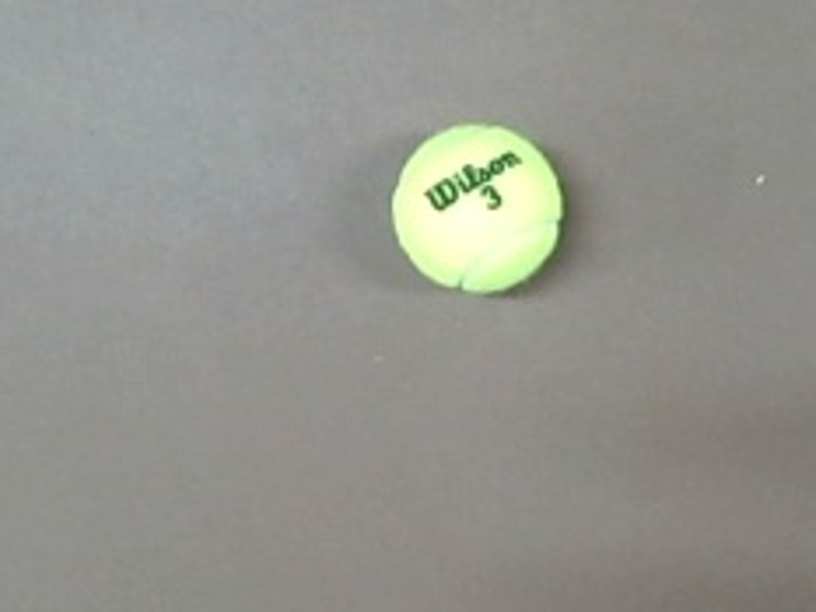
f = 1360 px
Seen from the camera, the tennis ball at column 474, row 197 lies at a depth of 0.534 metres.
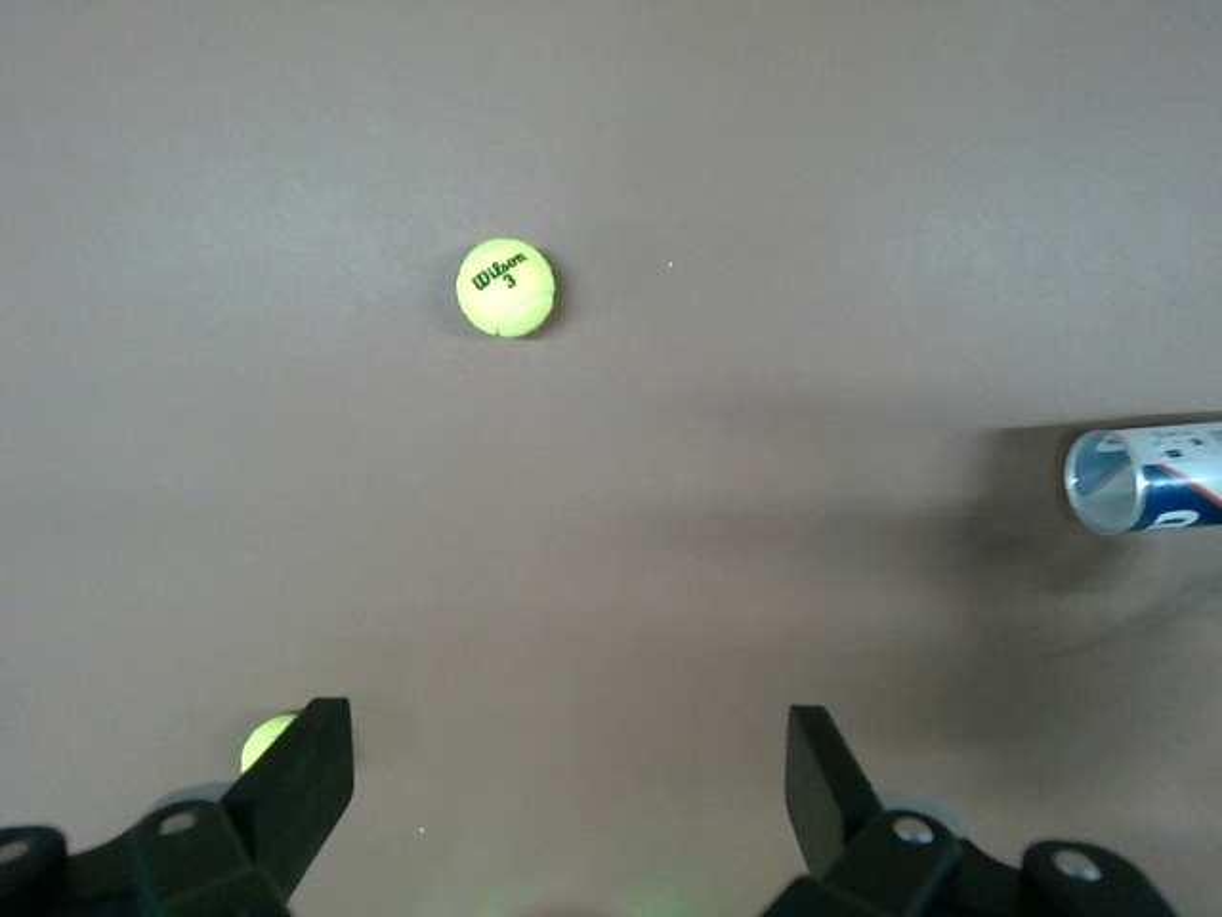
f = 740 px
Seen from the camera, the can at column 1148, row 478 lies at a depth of 0.528 metres.
